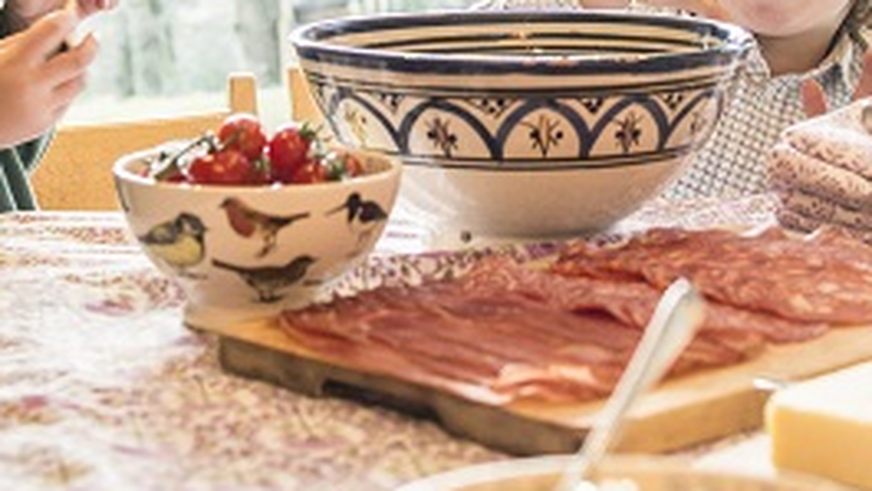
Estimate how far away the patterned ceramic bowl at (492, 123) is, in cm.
117.2
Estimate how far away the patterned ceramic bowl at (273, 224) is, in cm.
105.5
